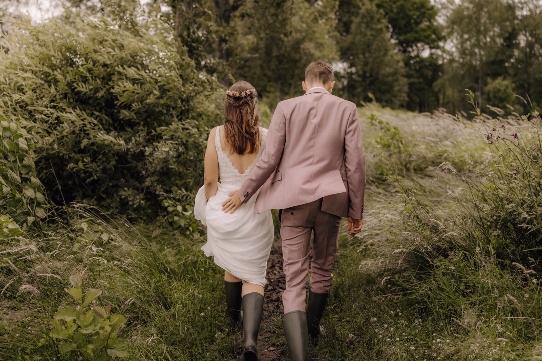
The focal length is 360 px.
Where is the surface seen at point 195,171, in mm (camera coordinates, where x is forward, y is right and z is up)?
(4953, -1033, 124)

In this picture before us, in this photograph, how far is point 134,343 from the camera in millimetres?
2529

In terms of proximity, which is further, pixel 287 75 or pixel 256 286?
pixel 287 75

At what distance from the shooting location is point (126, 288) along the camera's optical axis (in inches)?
116

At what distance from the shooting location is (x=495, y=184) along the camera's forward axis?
3053mm

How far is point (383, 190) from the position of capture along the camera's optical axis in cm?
520

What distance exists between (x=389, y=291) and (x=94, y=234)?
9.42ft

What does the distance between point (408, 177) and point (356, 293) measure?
9.14 feet

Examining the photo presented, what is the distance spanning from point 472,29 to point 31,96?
102ft

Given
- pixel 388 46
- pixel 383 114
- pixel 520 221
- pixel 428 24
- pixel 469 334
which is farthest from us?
pixel 428 24

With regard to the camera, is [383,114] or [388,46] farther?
[388,46]

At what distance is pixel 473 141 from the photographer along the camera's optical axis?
20.2ft

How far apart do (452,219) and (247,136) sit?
2.13 meters

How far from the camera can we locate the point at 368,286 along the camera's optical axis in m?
3.65

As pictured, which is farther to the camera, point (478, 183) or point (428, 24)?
point (428, 24)

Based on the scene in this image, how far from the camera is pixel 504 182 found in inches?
125

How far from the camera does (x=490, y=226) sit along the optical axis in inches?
124

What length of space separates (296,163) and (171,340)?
1614mm

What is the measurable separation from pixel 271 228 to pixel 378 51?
25397mm

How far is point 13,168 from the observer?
328 centimetres

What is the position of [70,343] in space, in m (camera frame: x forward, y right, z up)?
(1.96, -1.09, -0.88)

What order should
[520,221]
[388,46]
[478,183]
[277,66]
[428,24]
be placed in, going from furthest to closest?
[428,24] > [388,46] > [277,66] > [478,183] > [520,221]

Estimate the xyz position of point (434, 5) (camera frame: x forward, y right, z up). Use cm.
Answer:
(3288, 1492, 1595)
